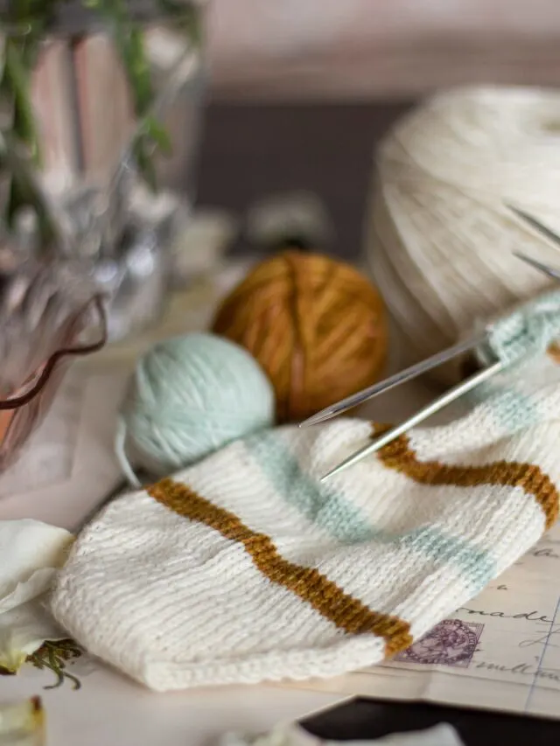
> What's the depth of the caramel orange yarn ball near <307, 329> in this frame? No need to be exact.
0.53 m
> What's the depth of the point at <169, 455> in this frame? No need to be exact.
0.50 m
> What's the depth of the metal double-pointed knitting needle near <394, 381> in this frame? No need to be exact.
0.48 m
> What's the depth of the mint green yarn ball near <191, 401> in this frame? No need to be exact.
0.50 m
> What's the depth of the purple postage stamp in this frame? No need to be exact.
0.44 m
> What's the depth of the point at <456, 256> in this frame? No need to be exact.
0.53 m
> Quick check: how far is the caramel orange yarn ball near <307, 329> from the metal double-pointed knitting needle near <394, 381>? No need to be exact.
0.06 m
